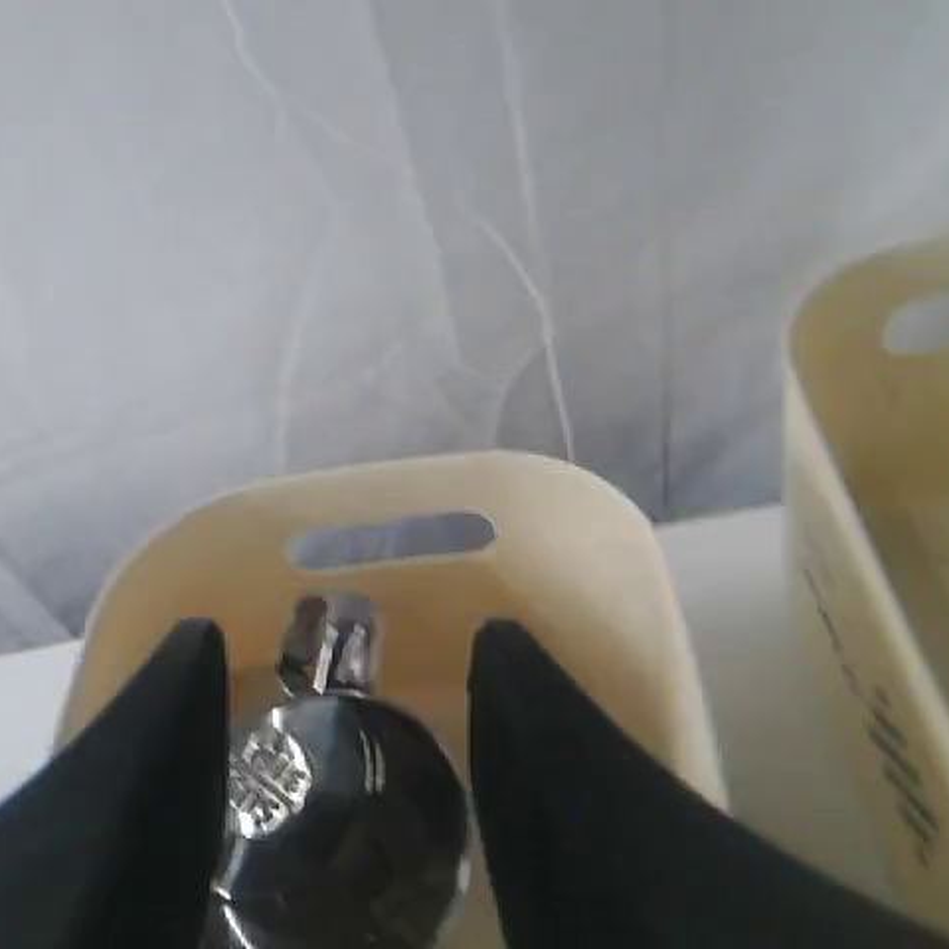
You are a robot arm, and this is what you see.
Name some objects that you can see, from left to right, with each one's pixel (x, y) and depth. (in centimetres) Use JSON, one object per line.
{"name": "shiny metal pot lid", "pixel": [346, 827], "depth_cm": 23.4}
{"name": "beige plastic bin", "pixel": [572, 560], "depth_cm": 32.1}

